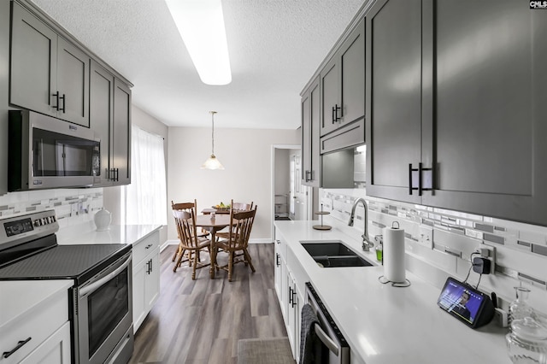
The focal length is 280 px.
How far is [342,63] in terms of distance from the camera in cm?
188

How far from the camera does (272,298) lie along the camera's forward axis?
3191 millimetres

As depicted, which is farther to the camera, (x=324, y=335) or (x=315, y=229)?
(x=315, y=229)

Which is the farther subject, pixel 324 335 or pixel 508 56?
pixel 324 335

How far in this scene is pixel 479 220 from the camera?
3.69ft

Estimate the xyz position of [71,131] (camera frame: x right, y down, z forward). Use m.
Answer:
(-1.32, -0.33, 1.82)

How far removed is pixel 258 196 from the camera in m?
5.63

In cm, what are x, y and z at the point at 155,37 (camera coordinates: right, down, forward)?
(-80, -98, 189)

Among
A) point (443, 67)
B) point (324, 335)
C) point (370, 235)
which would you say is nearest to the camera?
point (443, 67)

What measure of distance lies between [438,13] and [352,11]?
2.61ft

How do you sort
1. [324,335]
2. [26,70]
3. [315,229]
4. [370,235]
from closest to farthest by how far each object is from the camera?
[324,335] → [26,70] → [370,235] → [315,229]

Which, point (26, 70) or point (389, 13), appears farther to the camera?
point (26, 70)

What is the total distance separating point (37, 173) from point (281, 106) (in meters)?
2.83

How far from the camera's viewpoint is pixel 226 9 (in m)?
1.58

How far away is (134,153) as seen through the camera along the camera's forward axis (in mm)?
3855

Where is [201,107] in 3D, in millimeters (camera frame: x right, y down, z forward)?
(-995, -1030, 3855)

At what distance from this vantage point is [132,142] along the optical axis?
12.5ft

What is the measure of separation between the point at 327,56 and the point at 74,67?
184 centimetres

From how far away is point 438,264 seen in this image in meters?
1.35

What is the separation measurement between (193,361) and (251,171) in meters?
3.83

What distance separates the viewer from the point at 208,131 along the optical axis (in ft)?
18.1

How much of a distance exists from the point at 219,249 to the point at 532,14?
15.4 ft

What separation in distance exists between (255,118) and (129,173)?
225cm
